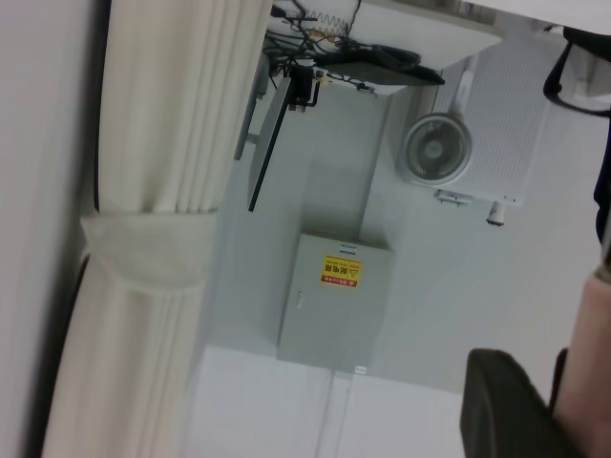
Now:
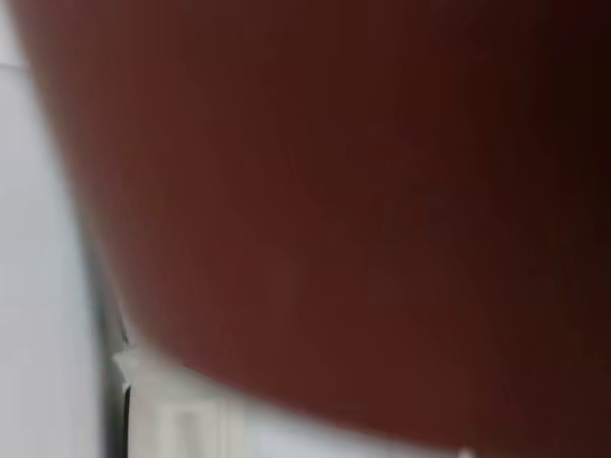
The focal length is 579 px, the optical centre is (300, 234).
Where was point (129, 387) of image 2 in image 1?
[92, 252]
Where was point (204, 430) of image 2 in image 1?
[156, 312]
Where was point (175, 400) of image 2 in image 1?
[135, 274]
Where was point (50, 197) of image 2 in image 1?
[64, 26]
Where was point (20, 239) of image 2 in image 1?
[28, 46]
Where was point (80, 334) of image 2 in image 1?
[58, 178]
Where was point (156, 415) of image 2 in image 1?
[112, 283]
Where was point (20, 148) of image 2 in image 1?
out of view
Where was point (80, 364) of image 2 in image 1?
[51, 208]
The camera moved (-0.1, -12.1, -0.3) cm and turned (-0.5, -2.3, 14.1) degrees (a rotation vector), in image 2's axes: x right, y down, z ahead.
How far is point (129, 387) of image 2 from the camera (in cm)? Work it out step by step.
Same point in image 1: (92, 252)
Lens distortion: small
Without the rotation = (92, 252) rotated by (0.5, 2.3, -14.1) degrees = (128, 293)
Disparity in y = 293 - 387 = -94 px
Pixels from centre = 293 - 234 = 59 px
Depth = (focal length · move down - pixels from centre · move ahead) / disparity = (579 · (-12.1) - 59 · (-0.3)) / (-94) = (-7005.9 - (-17.7)) / (-94) = -6988.2 / (-94) = 74.3 cm
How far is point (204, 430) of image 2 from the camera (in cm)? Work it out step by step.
Same point in image 1: (156, 312)
Lens distortion: small
Without the rotation = (156, 312) rotated by (0.5, 2.3, -14.1) degrees = (203, 336)
Disparity in y = 336 - 430 = -94 px
Pixels from centre = 336 - 234 = 102 px
Depth = (focal length · move down - pixels from centre · move ahead) / disparity = (579 · (-12.1) - 102 · (-0.3)) / (-94) = (-7005.9 - (-30.6)) / (-94) = -6975.3 / (-94) = 74.2 cm
